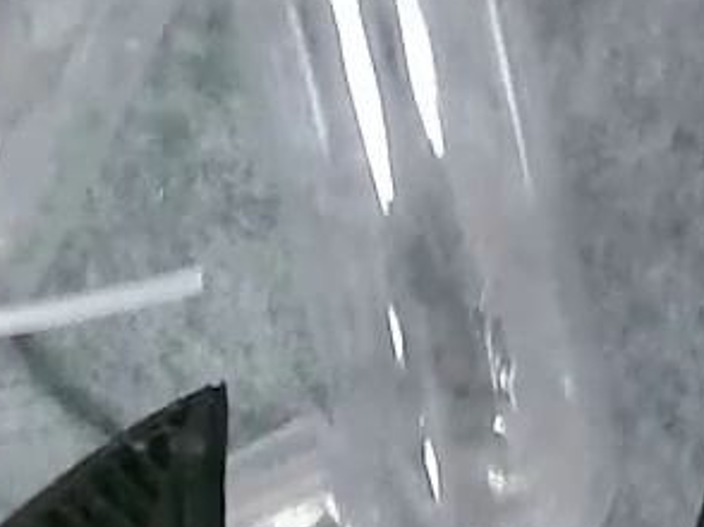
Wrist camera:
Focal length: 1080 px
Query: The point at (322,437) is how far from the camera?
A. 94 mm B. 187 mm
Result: B
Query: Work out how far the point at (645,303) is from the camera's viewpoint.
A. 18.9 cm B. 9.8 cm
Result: A
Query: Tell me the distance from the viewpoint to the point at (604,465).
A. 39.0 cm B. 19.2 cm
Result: B
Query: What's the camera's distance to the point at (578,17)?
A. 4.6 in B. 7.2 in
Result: B
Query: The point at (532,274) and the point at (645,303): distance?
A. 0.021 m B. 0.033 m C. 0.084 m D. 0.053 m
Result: A
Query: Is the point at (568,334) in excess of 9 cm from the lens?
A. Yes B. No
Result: A
